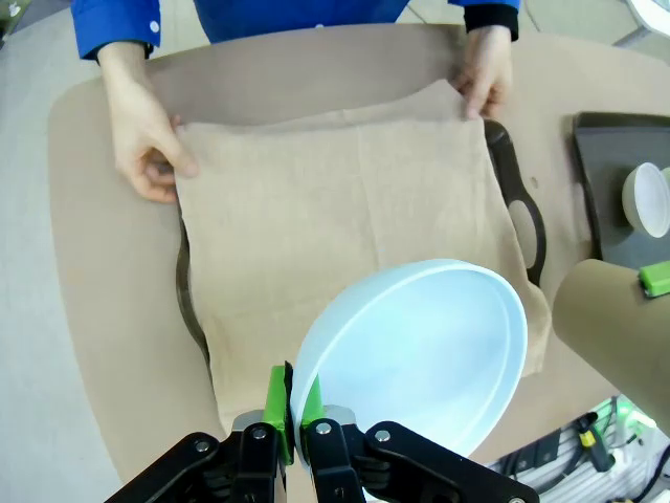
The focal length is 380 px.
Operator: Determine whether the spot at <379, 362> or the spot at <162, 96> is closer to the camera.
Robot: the spot at <379, 362>
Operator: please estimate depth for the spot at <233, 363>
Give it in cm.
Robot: 38.0 cm
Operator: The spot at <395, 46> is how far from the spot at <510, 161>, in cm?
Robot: 20.5 cm
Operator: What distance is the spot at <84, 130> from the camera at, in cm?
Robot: 37.6 cm
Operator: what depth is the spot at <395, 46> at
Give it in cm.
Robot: 42.6 cm
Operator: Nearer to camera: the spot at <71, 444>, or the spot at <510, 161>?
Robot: the spot at <510, 161>
